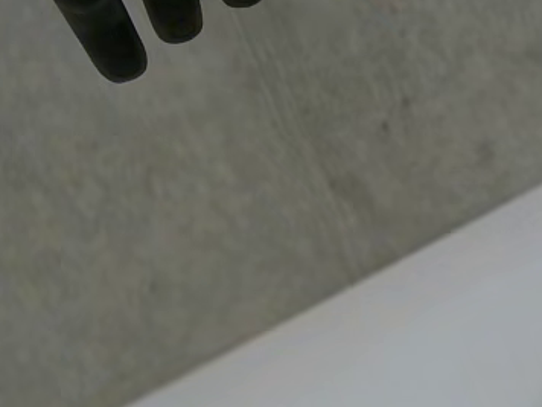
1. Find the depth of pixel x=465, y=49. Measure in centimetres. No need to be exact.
70
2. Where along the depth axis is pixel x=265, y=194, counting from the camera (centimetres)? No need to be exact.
66
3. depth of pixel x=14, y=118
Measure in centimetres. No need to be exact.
61
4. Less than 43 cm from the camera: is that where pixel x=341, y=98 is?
no
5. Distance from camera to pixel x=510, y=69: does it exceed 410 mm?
yes
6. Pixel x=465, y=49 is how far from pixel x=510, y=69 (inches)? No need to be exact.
3
